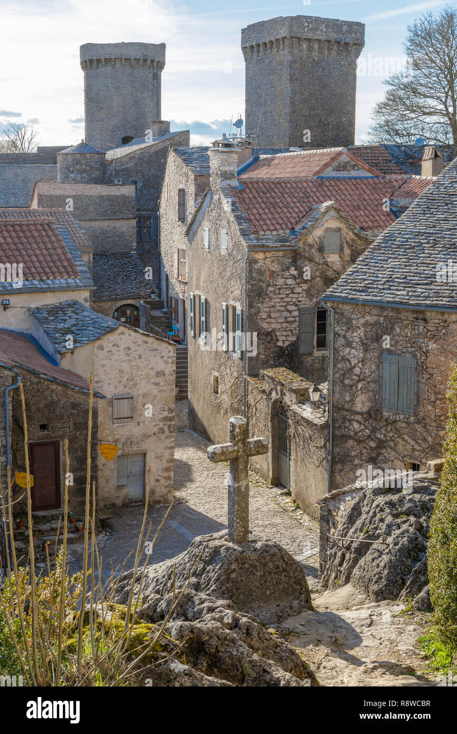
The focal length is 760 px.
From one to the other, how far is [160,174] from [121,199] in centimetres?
402

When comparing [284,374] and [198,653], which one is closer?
[198,653]

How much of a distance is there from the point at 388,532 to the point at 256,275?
480 inches

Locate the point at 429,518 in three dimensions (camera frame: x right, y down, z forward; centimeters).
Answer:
(283, 213, 1063)

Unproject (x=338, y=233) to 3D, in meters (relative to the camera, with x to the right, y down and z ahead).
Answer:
(3.27, -3.98, 22.55)

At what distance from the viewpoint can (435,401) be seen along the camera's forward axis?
15.5 metres

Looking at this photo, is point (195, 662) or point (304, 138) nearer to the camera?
point (195, 662)

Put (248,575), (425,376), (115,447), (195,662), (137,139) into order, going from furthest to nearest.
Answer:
(137,139), (115,447), (425,376), (248,575), (195,662)

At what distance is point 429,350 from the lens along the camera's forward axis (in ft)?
50.9

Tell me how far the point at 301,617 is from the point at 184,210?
27329 millimetres

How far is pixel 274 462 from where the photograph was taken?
21.3 meters

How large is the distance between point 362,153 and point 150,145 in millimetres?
13882

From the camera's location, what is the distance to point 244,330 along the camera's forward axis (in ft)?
73.0

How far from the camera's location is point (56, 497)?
17875mm

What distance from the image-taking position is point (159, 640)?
6043 millimetres

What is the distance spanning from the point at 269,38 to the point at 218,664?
46.8m

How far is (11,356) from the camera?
17078 mm

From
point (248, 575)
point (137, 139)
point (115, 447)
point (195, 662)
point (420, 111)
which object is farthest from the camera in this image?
point (137, 139)

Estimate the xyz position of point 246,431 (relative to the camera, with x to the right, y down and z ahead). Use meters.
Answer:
(0.25, 0.89, 10.54)

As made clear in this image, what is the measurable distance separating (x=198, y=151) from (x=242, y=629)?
30.2 meters

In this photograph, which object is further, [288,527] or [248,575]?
[288,527]

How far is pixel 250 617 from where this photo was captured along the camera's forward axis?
7676 millimetres

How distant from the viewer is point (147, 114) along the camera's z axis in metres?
57.0
